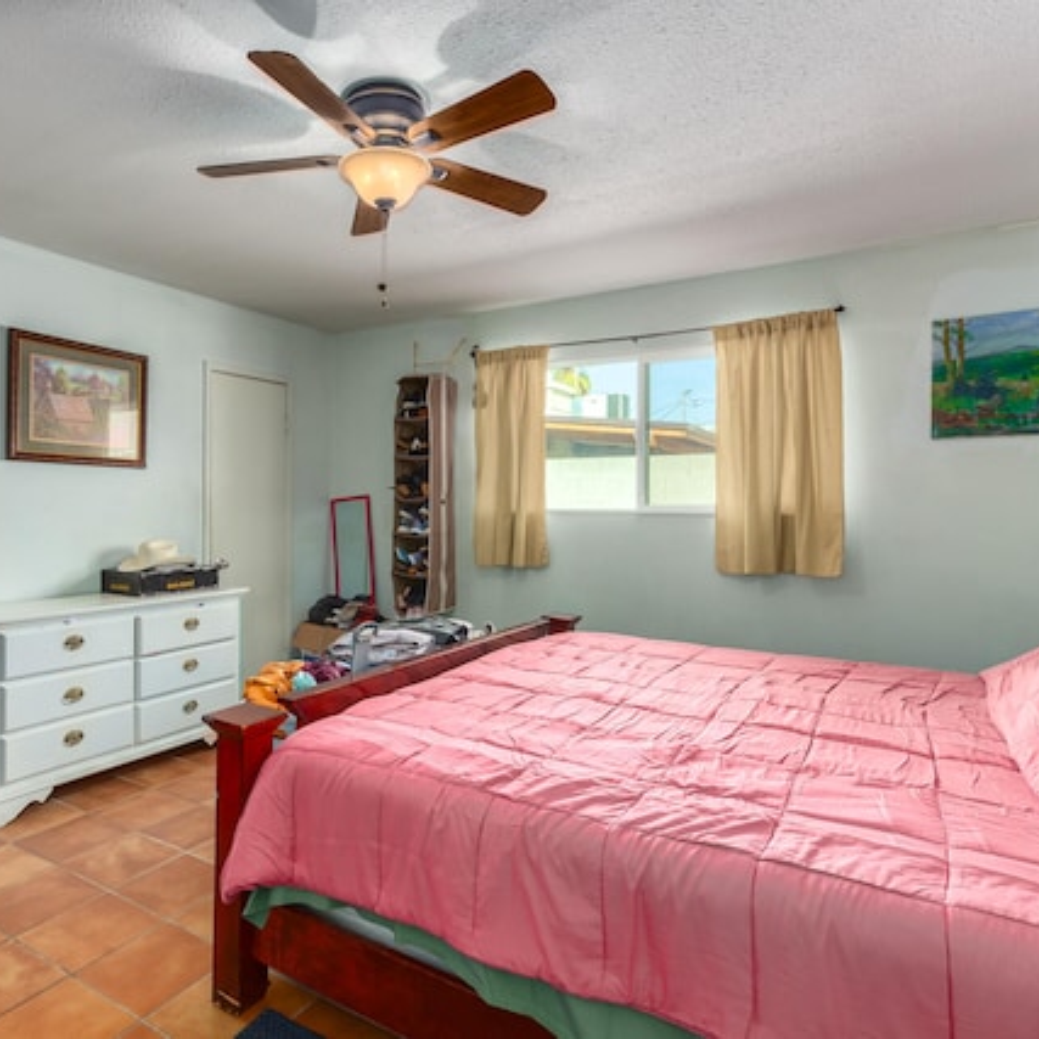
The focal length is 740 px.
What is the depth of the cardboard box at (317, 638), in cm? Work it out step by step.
Opposite edges: (293, 631), (344, 631)
True size: about 32.7 cm
Size in pixels = 344 - 293 = 51 px
Depth = focal length * true size / size in pixels = 740 * 32.7 / 51 = 474.5 cm
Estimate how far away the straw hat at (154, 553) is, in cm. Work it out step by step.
Opposite edges: (118, 569), (192, 557)
True size: about 36.7 cm
Size in pixels = sqrt((192 - 118)^2 + (569 - 557)^2) = 75 px
Depth = focal length * true size / size in pixels = 740 * 36.7 / 75 = 362.1 cm
